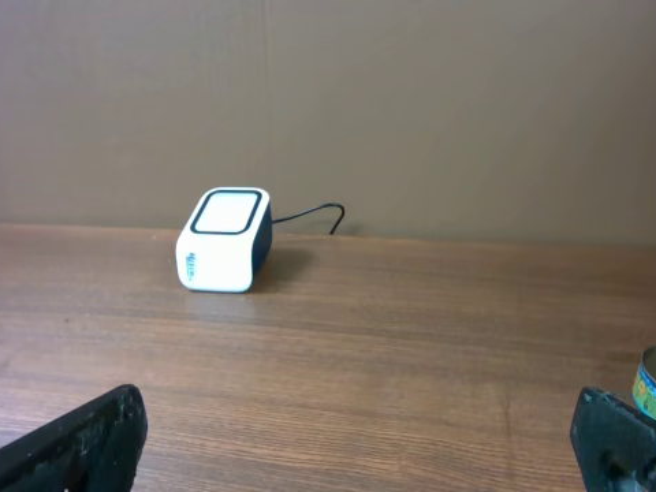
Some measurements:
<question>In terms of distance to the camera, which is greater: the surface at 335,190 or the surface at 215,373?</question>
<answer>surface at 335,190</answer>
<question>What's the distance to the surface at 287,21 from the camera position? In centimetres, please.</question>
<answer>55.6</answer>
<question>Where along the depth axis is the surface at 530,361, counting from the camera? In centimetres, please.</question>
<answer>37.6</answer>
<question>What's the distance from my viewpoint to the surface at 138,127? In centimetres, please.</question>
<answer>66.2</answer>
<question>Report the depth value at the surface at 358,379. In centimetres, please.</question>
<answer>37.3</answer>
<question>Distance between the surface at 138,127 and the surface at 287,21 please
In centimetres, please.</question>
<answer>27.1</answer>
